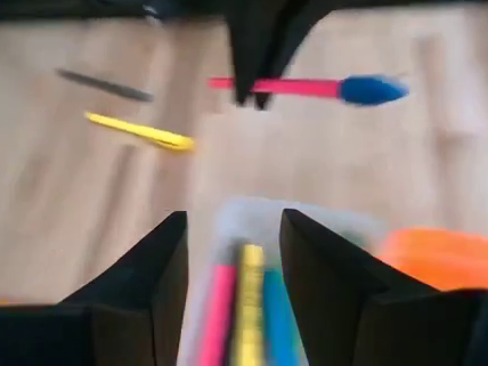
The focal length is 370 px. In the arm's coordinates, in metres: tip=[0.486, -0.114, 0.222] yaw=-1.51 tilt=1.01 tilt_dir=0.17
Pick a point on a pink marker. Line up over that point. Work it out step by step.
Pink marker: pixel (219, 308)
Where the gripper would land: (258, 348)
Offset right in the image ~ -0.028 m
Offset up in the image ~ 0.032 m
Image right, in the arm's axes = (cos(yaw), sin(yaw)) = (cos(-1.51), sin(-1.51)) = (0.061, -0.998)
Image up, in the arm's axes = (-sin(yaw), cos(yaw)) = (0.998, 0.061)
Move = offset right * image right + offset up * image up = -0.028 * (0.061, -0.998) + 0.032 * (0.998, 0.061) = (0.030, 0.030) m
New position = tip + move = (0.486, -0.114) + (0.030, 0.030) = (0.516, -0.084) m
Distance to move = sqrt(0.030**2 + 0.030**2) = 0.042 m
Lined up before the move (within 0.02 m)? 0.042 >= 0.02, so no
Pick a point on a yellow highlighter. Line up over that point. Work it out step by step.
Yellow highlighter: pixel (169, 139)
Where the gripper would land: (258, 348)
Offset right in the image ~ -0.076 m
Offset up in the image ~ 0.203 m
Image right, in the arm's axes = (cos(yaw), sin(yaw)) = (cos(-1.51), sin(-1.51)) = (0.061, -0.998)
Image up, in the arm's axes = (-sin(yaw), cos(yaw)) = (0.998, 0.061)
Move = offset right * image right + offset up * image up = -0.076 * (0.061, -0.998) + 0.203 * (0.998, 0.061) = (0.198, 0.088) m
New position = tip + move = (0.486, -0.114) + (0.198, 0.088) = (0.684, -0.026) m
Distance to move = sqrt(0.198**2 + 0.088**2) = 0.217 m
Lined up before the move (within 0.02 m)? 0.217 >= 0.02, so no
